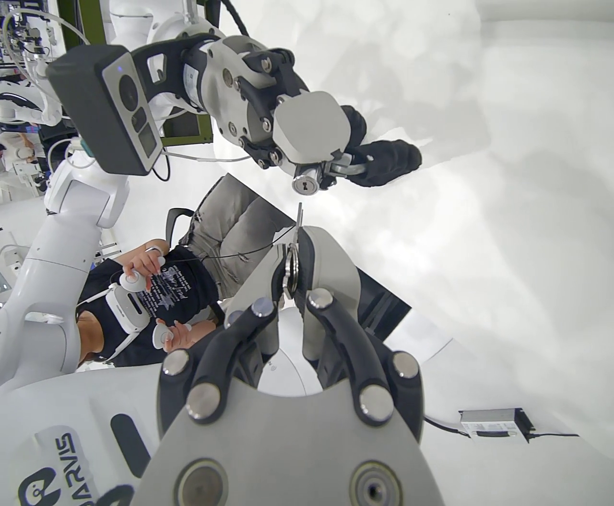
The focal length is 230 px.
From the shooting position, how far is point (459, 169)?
28.0 cm

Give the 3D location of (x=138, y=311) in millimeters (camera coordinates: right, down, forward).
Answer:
(-496, 206, 694)

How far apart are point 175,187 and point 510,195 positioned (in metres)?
2.484

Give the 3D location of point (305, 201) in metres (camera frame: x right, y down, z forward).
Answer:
(0.013, -0.089, 0.470)

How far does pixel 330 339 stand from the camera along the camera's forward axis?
0.077 metres

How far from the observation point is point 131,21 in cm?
18.0

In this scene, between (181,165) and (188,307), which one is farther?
(181,165)

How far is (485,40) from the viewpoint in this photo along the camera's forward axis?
0.717 feet

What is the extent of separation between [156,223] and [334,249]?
3.426 m

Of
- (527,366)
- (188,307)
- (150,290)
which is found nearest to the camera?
(527,366)

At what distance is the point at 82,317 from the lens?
2.049ft

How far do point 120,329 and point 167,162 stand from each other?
1901 millimetres

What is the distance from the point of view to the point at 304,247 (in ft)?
0.373

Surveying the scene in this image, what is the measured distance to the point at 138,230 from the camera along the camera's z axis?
12.037ft

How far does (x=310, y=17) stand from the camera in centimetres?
32.9

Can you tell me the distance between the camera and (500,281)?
0.290 metres

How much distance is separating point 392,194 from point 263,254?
22.56 inches

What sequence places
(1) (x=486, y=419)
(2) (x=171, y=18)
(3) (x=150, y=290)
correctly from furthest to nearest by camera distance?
(1) (x=486, y=419), (3) (x=150, y=290), (2) (x=171, y=18)

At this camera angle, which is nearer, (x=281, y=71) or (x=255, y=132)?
(x=281, y=71)

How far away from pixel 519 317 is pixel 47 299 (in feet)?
2.171

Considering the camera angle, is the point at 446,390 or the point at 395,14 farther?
the point at 446,390

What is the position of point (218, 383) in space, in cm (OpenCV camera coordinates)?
(-2.1, 3.7, 6.0)

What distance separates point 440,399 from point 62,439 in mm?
1495
